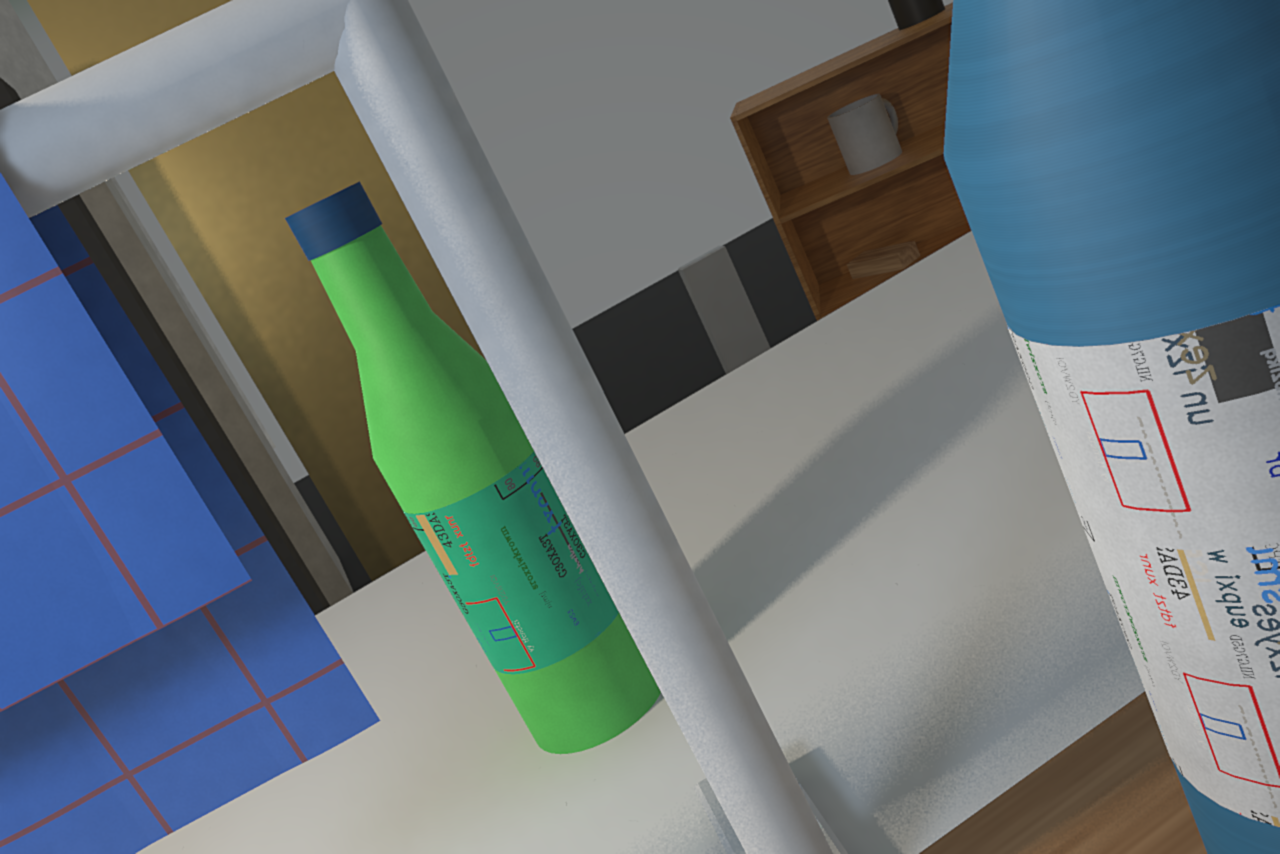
The bottle seen at column 477, row 492 has a depth from the camera of 43.0 cm.
The depth of the spot at pixel column 550, row 578 is 44.5 cm.
From the viewpoint of this photo, the spot at pixel column 254, row 749 is 28.8 cm away.
Relative to the camera, the spot at pixel column 294, row 376 sits at a depth of 171.6 cm.
Comparing the spot at pixel column 1193, row 474 with the spot at pixel column 525, row 291, the nearer to the camera is the spot at pixel column 1193, row 474.
The straight-line distance between the bottle seen at column 477, row 492 and the spot at pixel column 525, row 291 is 18.8 cm.
Seen from the camera, the spot at pixel column 15, row 328 lies at a depth of 22.9 cm.
The vector from the spot at pixel column 15, row 328 to the spot at pixel column 1193, row 474 has a length of 22.2 cm.
